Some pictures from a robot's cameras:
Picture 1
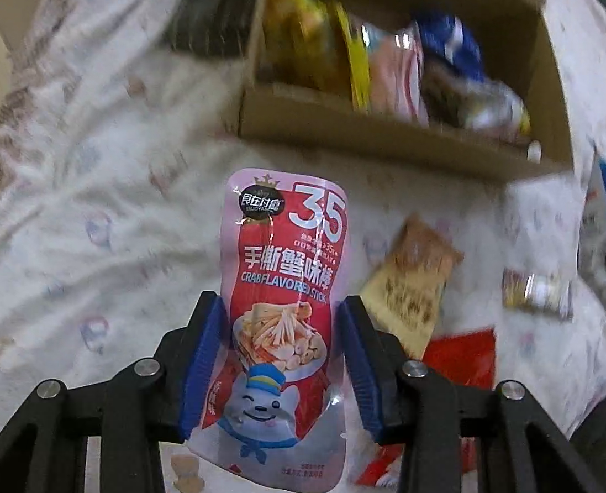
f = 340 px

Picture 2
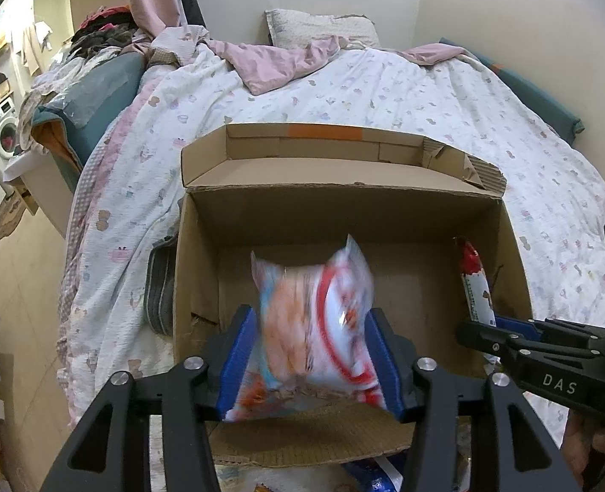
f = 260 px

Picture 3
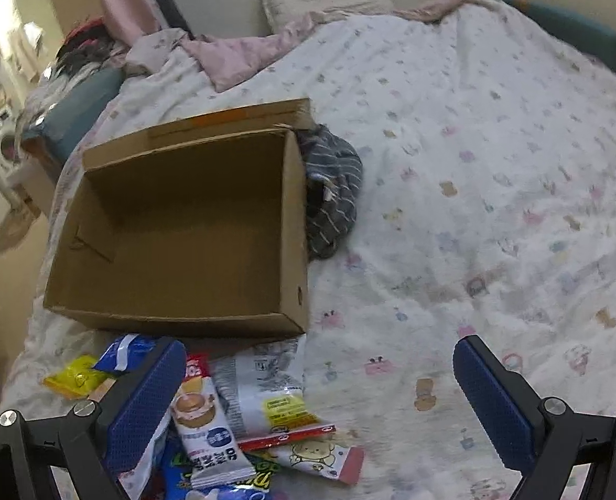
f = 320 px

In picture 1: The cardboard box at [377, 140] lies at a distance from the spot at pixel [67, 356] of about two hundred fifty-four millimetres.
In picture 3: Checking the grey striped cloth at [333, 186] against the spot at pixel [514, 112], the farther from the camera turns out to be the spot at pixel [514, 112].
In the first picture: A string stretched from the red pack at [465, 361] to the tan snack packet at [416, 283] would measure sixty-five millimetres.
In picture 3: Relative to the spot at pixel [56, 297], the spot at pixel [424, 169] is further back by one hundred twelve millimetres.
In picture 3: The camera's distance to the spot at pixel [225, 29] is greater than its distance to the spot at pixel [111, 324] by one thousand fifty-three millimetres.
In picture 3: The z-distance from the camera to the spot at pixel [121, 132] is five hundred eighty millimetres.
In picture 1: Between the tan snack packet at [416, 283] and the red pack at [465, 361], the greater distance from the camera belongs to the tan snack packet.
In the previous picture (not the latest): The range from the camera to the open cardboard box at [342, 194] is one hundred eighty-nine millimetres.
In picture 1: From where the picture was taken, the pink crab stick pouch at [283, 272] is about one hundred seven millimetres away.
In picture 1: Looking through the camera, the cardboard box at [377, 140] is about two hundred twenty-one millimetres away.
